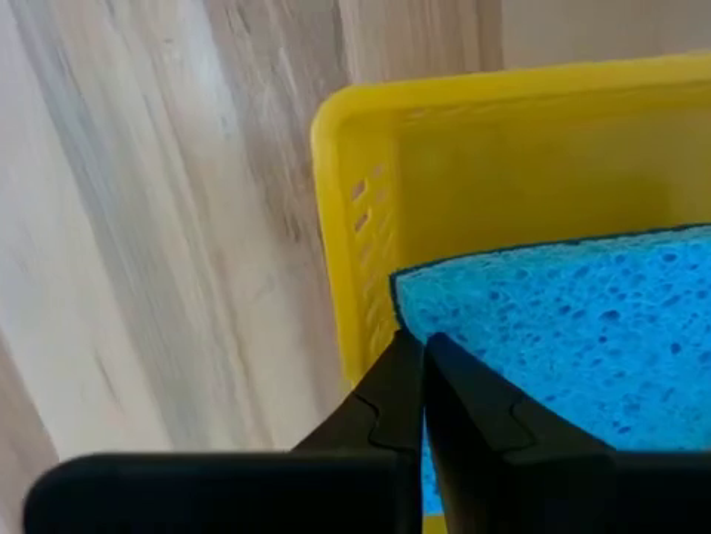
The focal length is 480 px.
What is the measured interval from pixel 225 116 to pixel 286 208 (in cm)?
3.2

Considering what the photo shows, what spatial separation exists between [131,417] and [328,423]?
0.15 metres

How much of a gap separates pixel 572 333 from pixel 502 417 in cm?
5.3

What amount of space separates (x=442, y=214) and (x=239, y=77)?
7.1cm

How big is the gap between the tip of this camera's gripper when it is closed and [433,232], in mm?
50

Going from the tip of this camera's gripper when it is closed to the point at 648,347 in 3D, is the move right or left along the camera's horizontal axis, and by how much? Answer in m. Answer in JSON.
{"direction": "right", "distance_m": 0.055}

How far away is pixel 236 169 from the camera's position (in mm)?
148

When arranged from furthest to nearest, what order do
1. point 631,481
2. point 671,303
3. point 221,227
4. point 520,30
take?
point 221,227 > point 520,30 > point 671,303 > point 631,481

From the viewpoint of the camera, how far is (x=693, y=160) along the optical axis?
13.6 cm

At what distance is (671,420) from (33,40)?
202 millimetres

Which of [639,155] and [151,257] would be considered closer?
[639,155]

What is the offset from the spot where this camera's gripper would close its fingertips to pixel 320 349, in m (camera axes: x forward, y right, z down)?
(0.061, -0.028, 0.009)

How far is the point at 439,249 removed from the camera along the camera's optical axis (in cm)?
14.9

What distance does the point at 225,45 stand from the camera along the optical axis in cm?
13.6

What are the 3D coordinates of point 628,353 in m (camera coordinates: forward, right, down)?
(0.112, 0.066, 0.021)

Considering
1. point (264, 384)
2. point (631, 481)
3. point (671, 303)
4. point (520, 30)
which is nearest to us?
point (631, 481)

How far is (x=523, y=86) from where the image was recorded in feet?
0.27

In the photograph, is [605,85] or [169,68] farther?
[169,68]

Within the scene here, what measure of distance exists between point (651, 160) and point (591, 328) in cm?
6.3

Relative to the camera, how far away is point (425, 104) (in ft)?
0.28

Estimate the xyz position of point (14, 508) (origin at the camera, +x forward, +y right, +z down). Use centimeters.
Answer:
(20.1, -13.9, 9.8)

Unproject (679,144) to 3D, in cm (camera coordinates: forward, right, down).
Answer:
(13.4, 9.5, -3.6)

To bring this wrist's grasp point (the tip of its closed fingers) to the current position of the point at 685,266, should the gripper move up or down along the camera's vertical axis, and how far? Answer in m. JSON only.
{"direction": "up", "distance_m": 0.020}

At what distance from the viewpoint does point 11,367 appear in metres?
0.18

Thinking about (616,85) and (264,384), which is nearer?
(616,85)

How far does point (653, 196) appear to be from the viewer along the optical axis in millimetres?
141

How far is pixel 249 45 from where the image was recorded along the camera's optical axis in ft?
0.45
